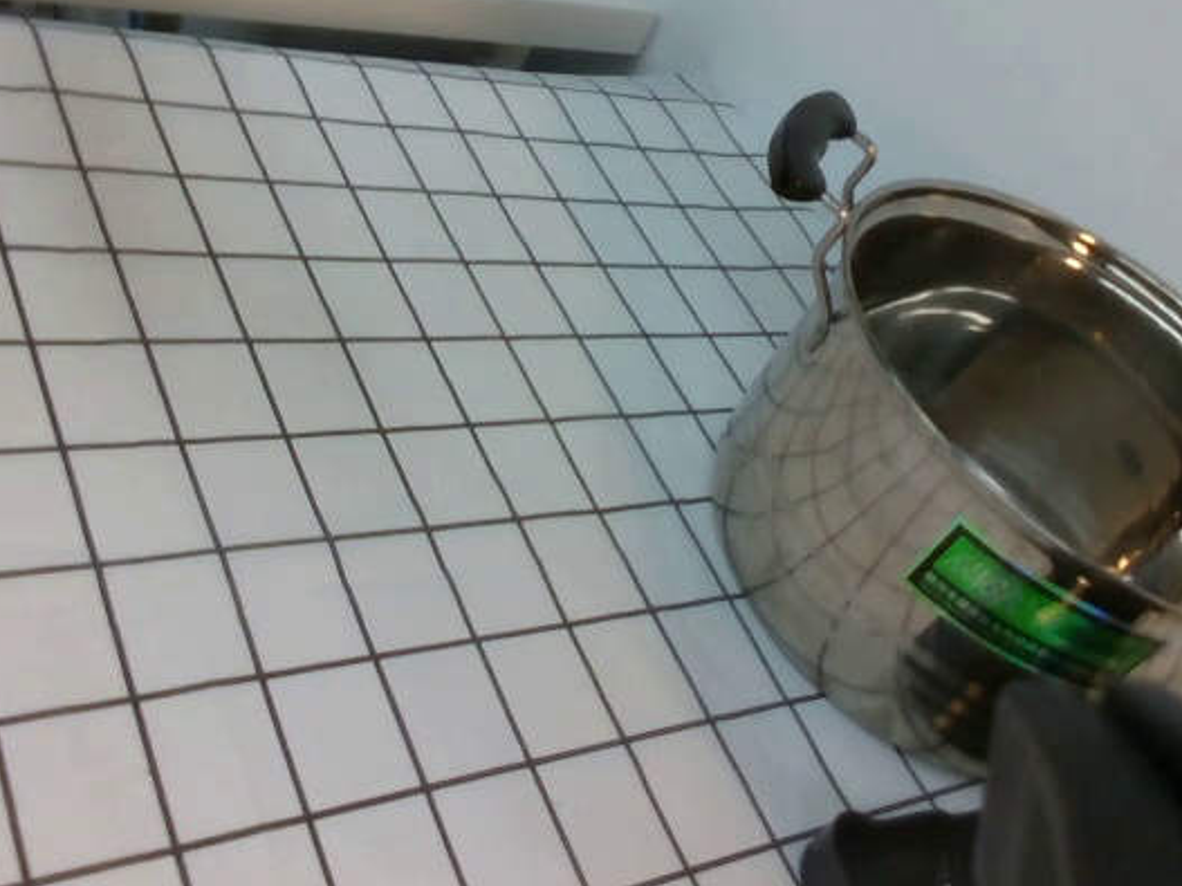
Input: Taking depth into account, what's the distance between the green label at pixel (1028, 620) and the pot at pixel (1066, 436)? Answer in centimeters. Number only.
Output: 20.6
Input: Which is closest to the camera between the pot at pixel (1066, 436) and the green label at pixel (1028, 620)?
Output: green label
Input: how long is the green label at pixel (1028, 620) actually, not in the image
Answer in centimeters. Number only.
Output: 7.9
